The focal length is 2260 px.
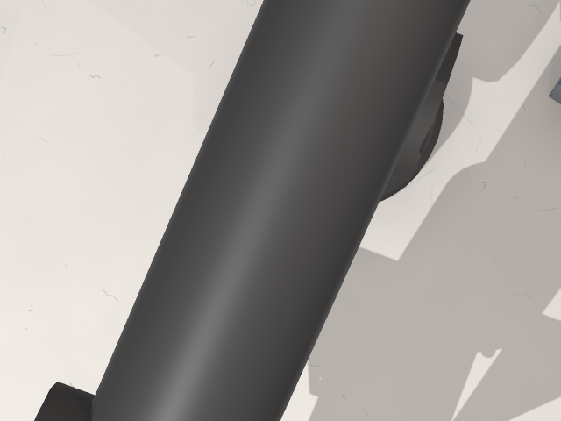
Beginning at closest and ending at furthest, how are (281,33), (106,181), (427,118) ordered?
(281,33)
(427,118)
(106,181)

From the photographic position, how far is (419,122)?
1111 mm

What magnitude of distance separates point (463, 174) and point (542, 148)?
46 millimetres

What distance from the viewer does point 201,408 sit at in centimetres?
74.8

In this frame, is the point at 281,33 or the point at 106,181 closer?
the point at 281,33

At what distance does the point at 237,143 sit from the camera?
28.85 inches

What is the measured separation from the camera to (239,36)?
4.127 ft

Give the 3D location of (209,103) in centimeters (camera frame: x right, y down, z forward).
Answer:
(-4.0, -5.9, 125.2)

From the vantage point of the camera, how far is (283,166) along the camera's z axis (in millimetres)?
727

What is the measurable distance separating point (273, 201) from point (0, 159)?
537 millimetres

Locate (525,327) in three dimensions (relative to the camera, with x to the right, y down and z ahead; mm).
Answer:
(135, 64, 1242)

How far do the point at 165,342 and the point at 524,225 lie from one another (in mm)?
531

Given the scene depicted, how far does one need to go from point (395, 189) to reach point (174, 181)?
0.12 metres

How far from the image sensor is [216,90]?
4.112 ft

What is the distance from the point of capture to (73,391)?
792 millimetres

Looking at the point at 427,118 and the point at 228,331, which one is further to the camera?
the point at 427,118

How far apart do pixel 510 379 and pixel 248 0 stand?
0.837 feet

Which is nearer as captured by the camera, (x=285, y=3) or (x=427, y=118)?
(x=285, y=3)

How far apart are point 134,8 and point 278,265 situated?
545mm

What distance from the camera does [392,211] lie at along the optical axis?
1248 millimetres

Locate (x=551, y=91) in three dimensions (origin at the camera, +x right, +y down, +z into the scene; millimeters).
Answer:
(150, -66, 1249)

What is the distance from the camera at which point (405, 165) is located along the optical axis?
1.13m

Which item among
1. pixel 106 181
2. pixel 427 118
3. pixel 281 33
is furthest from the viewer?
pixel 106 181
